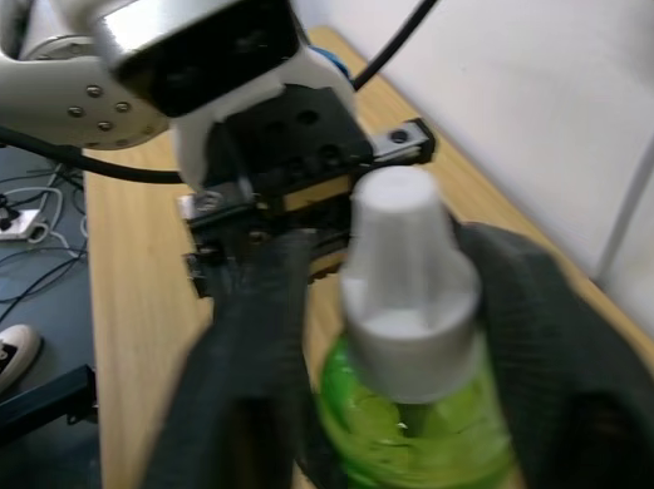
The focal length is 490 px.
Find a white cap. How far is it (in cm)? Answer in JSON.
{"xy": [411, 290], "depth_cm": 8.6}
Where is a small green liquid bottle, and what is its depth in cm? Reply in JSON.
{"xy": [421, 337], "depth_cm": 8.4}
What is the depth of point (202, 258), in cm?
13.0
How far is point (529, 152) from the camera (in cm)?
33.4
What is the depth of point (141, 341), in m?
0.317
